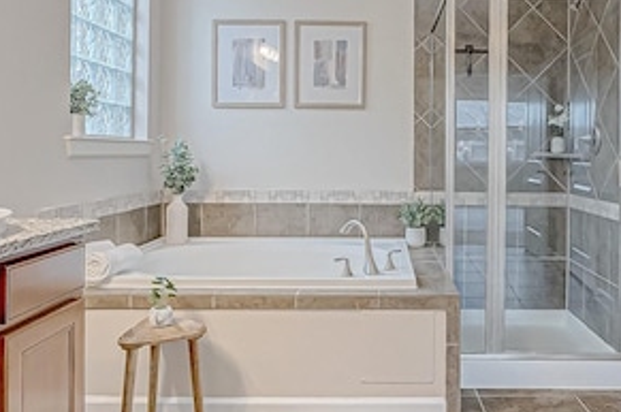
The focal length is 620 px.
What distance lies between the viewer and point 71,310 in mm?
1807

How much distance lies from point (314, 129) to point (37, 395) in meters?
2.53

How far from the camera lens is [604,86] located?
118 inches

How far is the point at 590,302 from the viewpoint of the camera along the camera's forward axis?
3153 mm

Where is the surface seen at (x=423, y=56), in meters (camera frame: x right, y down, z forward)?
(0.72, -0.94, 3.74)

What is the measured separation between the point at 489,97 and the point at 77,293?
6.84ft

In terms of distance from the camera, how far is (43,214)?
8.45 feet

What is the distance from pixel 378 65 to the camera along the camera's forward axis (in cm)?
379

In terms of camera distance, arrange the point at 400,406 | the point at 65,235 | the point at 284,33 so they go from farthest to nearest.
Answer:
the point at 284,33 > the point at 400,406 > the point at 65,235

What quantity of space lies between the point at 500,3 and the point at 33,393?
2.49 meters

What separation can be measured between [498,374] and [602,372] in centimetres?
50

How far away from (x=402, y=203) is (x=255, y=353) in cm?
156

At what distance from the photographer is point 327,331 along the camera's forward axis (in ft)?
8.46

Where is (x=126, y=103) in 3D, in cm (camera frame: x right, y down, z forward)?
(-103, -60, 364)

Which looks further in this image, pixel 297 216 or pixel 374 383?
pixel 297 216

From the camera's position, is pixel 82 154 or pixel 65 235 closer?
pixel 65 235

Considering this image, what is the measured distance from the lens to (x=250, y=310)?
8.55ft

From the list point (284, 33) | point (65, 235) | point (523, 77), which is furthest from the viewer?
point (284, 33)

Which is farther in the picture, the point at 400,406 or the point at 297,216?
the point at 297,216

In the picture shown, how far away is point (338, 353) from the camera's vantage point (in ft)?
8.47

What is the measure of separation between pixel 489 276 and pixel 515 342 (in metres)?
0.35

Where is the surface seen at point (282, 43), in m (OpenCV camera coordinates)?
(-0.16, -1.02, 3.82)

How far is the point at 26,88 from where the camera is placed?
246cm
